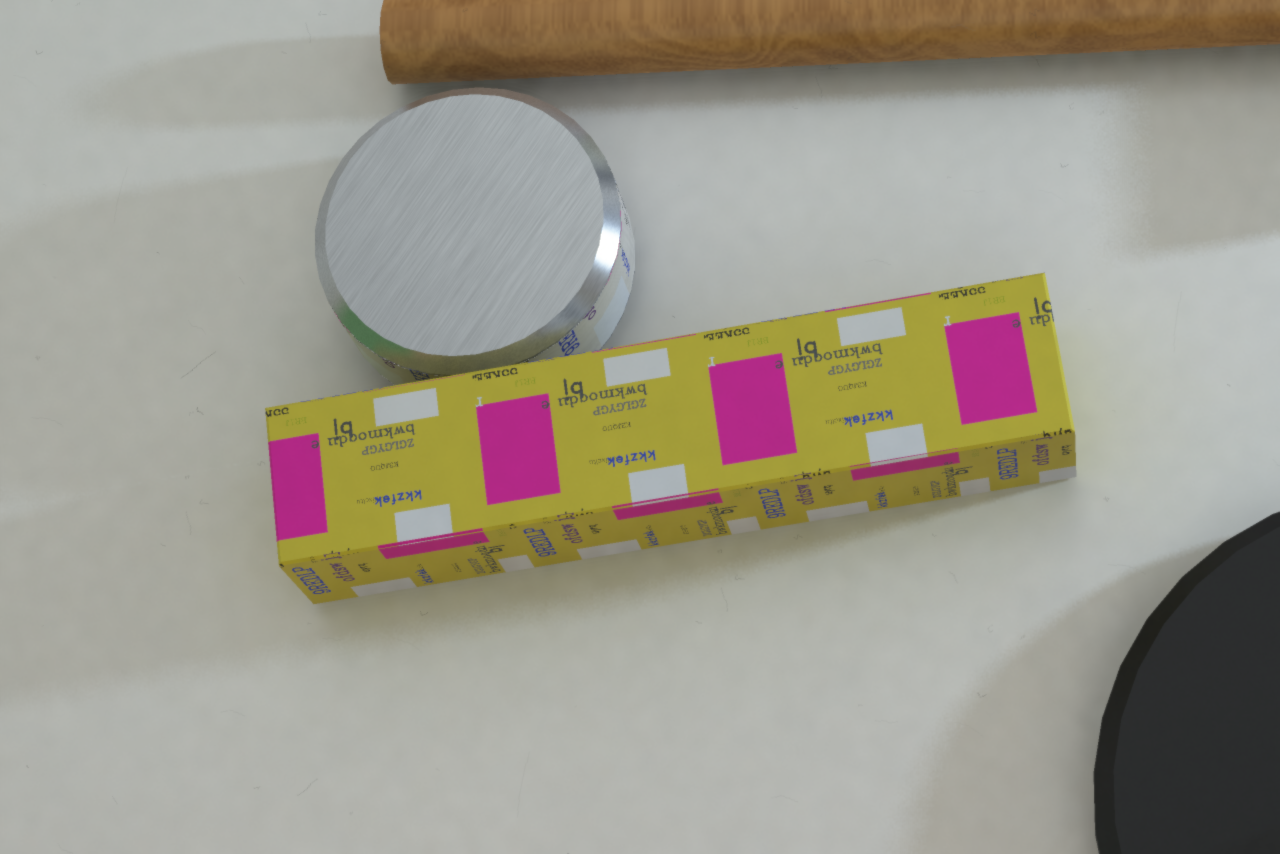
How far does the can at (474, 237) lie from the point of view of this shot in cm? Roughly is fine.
80cm

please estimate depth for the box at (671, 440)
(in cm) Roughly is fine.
77cm

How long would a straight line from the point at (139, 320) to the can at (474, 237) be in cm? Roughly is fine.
11cm

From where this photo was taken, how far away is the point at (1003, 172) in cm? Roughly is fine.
82cm

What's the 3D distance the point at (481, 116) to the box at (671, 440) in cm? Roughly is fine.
11cm

